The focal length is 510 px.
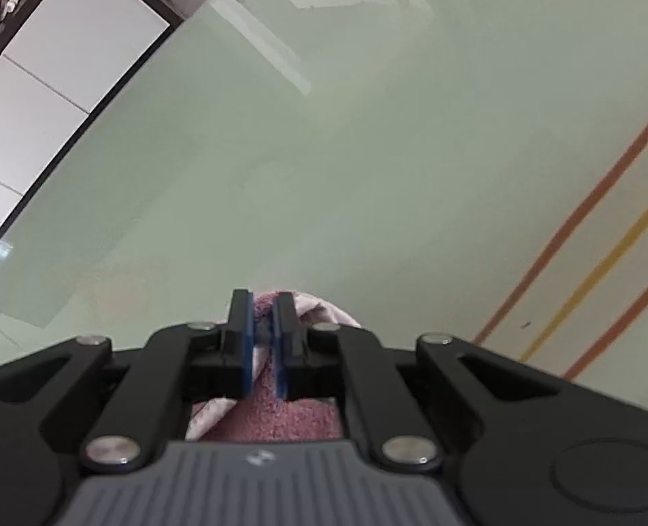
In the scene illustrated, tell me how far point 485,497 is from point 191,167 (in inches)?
9.00

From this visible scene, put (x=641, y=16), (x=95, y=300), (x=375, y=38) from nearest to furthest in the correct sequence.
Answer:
(x=641, y=16)
(x=375, y=38)
(x=95, y=300)

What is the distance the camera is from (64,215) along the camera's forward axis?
31.0 cm

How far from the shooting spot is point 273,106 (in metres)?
0.232

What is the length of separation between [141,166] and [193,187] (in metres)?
0.057

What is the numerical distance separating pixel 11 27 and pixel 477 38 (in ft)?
4.622

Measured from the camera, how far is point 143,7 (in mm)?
1236

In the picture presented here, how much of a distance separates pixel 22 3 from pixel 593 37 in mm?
1449

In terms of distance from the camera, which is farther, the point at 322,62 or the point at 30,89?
the point at 30,89

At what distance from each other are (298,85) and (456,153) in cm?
8.9

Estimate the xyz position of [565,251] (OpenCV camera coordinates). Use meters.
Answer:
(0.080, -0.001, 0.155)

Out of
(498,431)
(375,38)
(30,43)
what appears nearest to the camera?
(498,431)

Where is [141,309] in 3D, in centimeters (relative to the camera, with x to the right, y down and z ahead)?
(-8.8, 2.4, 23.5)

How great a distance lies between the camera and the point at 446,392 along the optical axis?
0.248 ft

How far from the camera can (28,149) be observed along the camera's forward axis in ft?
4.490

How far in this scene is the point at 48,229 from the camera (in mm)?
315

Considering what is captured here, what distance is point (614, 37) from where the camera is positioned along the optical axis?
15.4cm

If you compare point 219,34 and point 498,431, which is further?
point 219,34

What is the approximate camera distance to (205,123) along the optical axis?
257 millimetres

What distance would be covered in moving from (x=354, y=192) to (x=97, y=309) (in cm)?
15.4

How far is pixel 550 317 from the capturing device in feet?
0.498

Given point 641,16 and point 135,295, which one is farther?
point 135,295

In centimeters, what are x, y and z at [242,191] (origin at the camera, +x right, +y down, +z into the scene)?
(-3.7, -3.2, 22.4)
